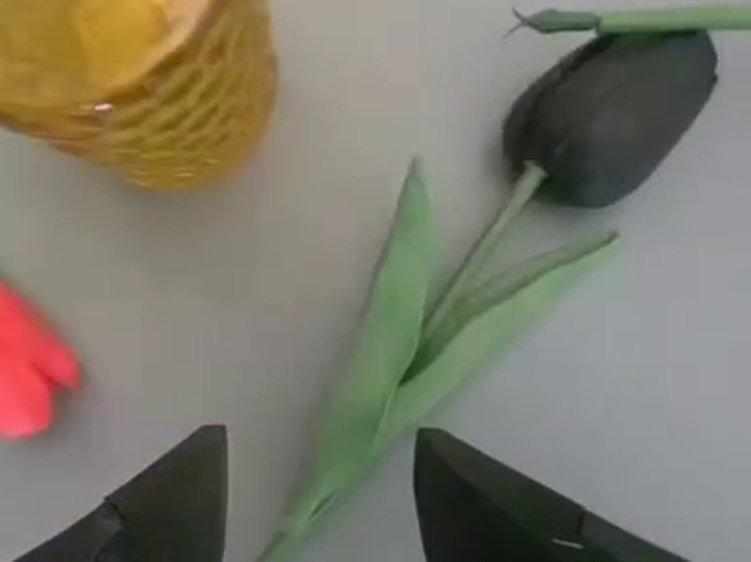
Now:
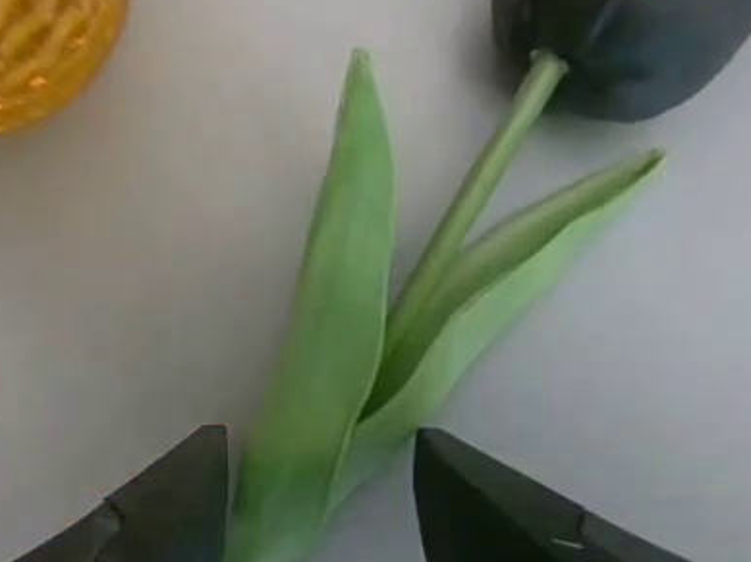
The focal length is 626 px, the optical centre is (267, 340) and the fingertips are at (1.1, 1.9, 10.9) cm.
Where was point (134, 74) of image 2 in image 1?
[269, 160]
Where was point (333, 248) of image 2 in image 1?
[389, 278]
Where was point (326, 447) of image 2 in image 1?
[376, 402]
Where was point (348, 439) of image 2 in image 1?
[391, 400]
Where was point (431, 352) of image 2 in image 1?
[446, 351]
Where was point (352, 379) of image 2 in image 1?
[396, 361]
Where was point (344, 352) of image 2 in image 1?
[393, 343]
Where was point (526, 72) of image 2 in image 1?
[520, 174]
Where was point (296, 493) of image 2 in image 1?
[351, 435]
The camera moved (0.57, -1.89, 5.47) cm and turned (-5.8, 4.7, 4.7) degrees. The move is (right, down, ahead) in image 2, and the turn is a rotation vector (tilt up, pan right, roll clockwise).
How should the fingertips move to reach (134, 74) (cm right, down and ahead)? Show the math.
Match in image 1: (269, 160)
Lens distortion: small
Corrected for the turn = (269, 160) rotated by (5.8, -4.7, -4.7) degrees = (199, 91)
Shift in x = 199 - 134 = 65 px
Pixels from centre = 199 - 267 = -68 px
Depth = (focal length * move right - pixels from centre * move ahead) / shift = (626 * 0.57 - (-68) * 5.47) / 65 = (356.82 - (-371.96)) / 65 = 728.78 / 65 = 11.2 cm
Right of the camera = (x - centre x) * depth / focal length = (134 - 267) * 11.2 / 626 = -2.4 cm
Down from the camera = (y - centre y) * depth / focal length = (74 - 340) * 11.2 / 626 = -4.8 cm
From the fingertips = (right, down, depth) - fingertips = (-2.4, -4.8, 11.2) - (1.1, 1.9, 10.9) = (-3.5, -6.7, 0.3) cm
Between the fingers? no
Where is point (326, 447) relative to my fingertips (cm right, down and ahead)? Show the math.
Match in image 1: (376, 402)
Lens distortion: small
Corrected for the turn = (376, 402) rotated by (5.8, -4.7, -4.7) degrees = (325, 331)
Shift in y = 331 - 447 = -116 px
Pixels from centre = 331 - 340 = -9 px
Depth = (focal length * move down - pixels from centre * move ahead) / shift = (626 * (-1.89) - (-9) * 5.47) / (-116) = (-1183.14 - (-49.23)) / (-116) = -1133.91 / (-116) = 9.8 cm
Right of the camera = (x - centre x) * depth / focal length = (326 - 267) * 9.8 / 626 = 0.9 cm
Down from the camera = (y - centre y) * depth / focal length = (447 - 340) * 9.8 / 626 = 1.7 cm
From the fingertips = (right, down, depth) - fingertips = (0.9, 1.7, 9.8) - (1.1, 1.9, 10.9) = (-0.2, -0.2, -1.1) cm
Between the fingers? yes
